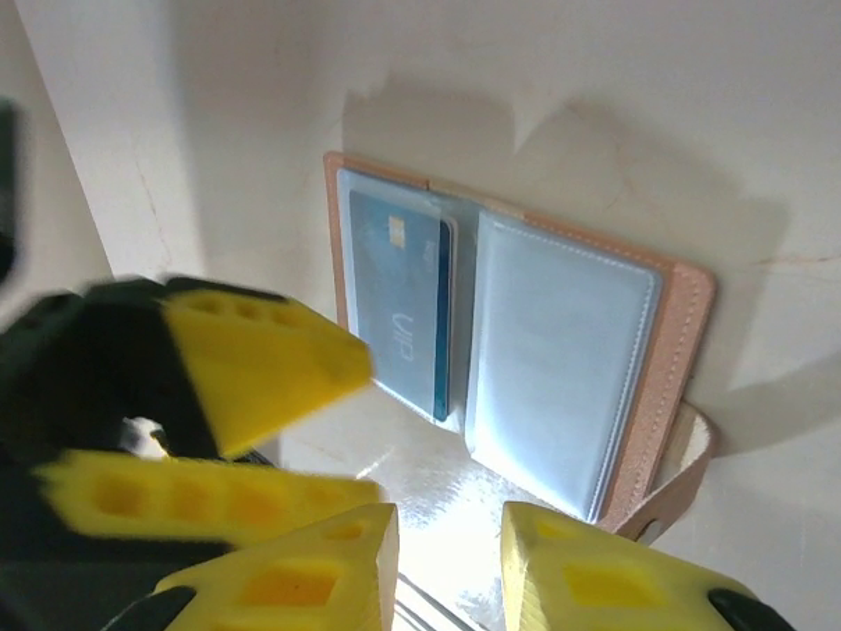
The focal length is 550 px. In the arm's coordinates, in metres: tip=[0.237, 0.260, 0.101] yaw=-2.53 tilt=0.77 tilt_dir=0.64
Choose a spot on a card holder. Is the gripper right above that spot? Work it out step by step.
Card holder: pixel (577, 326)
Spot straight below the gripper: (664, 357)
Gap right in the image ≈ -0.026 m
Gap up in the image ≈ 0.001 m
Image right, in the arm's axes = (cos(yaw), sin(yaw)) = (cos(-2.53), sin(-2.53)) = (-0.819, -0.574)
Image up, in the arm's axes = (-sin(yaw), cos(yaw)) = (0.574, -0.819)
Move = gap right × image right + gap up × image up = -0.026 × (-0.819, -0.574) + 0.001 × (0.574, -0.819) = (0.022, 0.014) m
Target = tip + move = (0.237, 0.260) + (0.022, 0.014) = (0.259, 0.274) m
Distance to move = √(0.022² + 0.014²) = 0.026 m
Lined up (within 0.02 m)? 0.026 ≥ 0.02, so no
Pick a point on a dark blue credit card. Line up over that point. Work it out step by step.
Dark blue credit card: pixel (400, 244)
Spot straight below the gripper: (664, 357)
Gap right in the image ≈ -0.105 m
Gap up in the image ≈ 0.007 m
Image right, in the arm's axes = (cos(yaw), sin(yaw)) = (cos(-2.53), sin(-2.53)) = (-0.819, -0.574)
Image up, in the arm's axes = (-sin(yaw), cos(yaw)) = (0.574, -0.819)
Move = gap right × image right + gap up × image up = -0.105 × (-0.819, -0.574) + 0.007 × (0.574, -0.819) = (0.090, 0.055) m
Target = tip + move = (0.237, 0.260) + (0.090, 0.055) = (0.327, 0.315) m
Distance to move = √(0.090² + 0.055²) = 0.105 m
Already lined up (within 0.02 m)? 0.105 ≥ 0.02, so no
